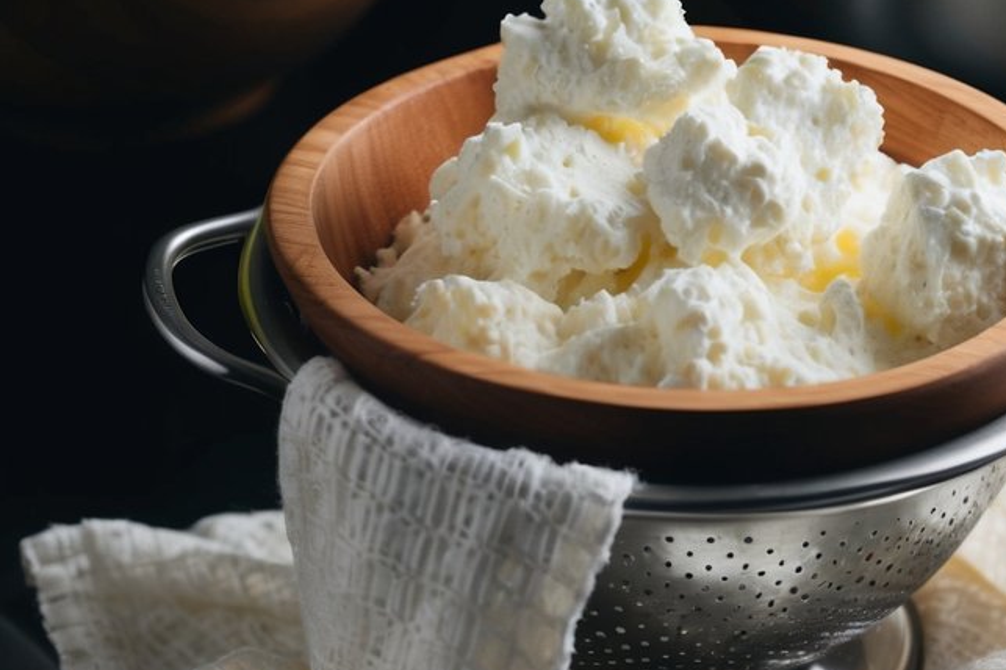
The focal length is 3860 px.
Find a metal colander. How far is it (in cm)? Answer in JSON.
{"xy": [739, 554], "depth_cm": 80.4}
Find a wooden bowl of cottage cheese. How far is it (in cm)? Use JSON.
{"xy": [687, 243], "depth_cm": 81.6}
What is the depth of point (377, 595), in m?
0.808
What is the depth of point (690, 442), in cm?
77.9
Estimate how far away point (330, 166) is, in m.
0.860
